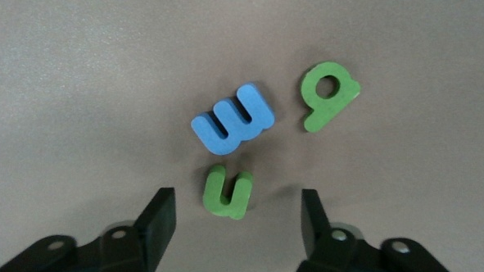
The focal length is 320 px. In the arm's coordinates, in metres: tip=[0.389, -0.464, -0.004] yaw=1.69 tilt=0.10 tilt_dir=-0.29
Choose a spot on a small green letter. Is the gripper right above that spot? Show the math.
Small green letter: at (324, 107)
Going straight down, the gripper lands at: (237, 214)
Offset right in the image: about 0.043 m
Offset up in the image: about 0.056 m
Image right, in the arm's axes = (cos(yaw), sin(yaw)) = (cos(1.69), sin(1.69)) = (-0.119, 0.993)
Image up, in the arm's axes = (-sin(yaw), cos(yaw)) = (-0.993, -0.119)
Move = offset right * image right + offset up * image up = 0.043 * (-0.119, 0.993) + 0.056 * (-0.993, -0.119) = (-0.061, 0.036) m
Goal = tip + move = (0.389, -0.464) + (-0.061, 0.036) = (0.328, -0.428) m
Length of the move = sqrt((-0.061)^2 + 0.036^2) = 0.071 m
Lined up (within 0.02 m)? 0.071 >= 0.02, so no
